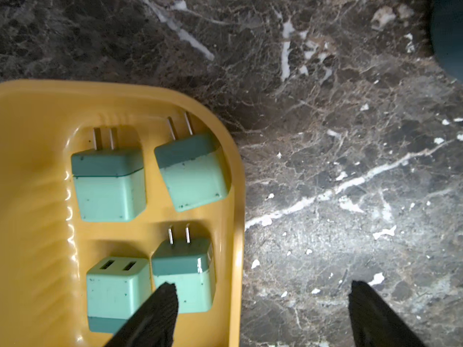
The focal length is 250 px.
Query: Work out how much the end effector should move sideways and vertically to point at the yellow tray seen at (10, 169). I need it in m. A rough figure will do.
Result: left: 0.16 m and up: 0.01 m
Query: How much more must the gripper move forward for its fingers to be level with the yellow tray seen at (10, 169), in m? A rough figure will do.
Result: ~0.08 m
